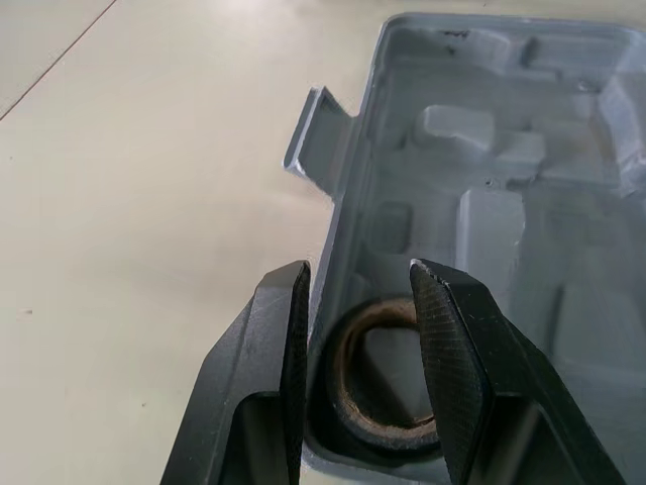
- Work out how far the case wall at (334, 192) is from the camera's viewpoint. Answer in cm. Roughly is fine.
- It's about 14 centimeters away.
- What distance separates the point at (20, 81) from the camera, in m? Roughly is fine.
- It's 0.22 meters away.
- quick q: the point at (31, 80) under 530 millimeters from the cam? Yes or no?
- Yes
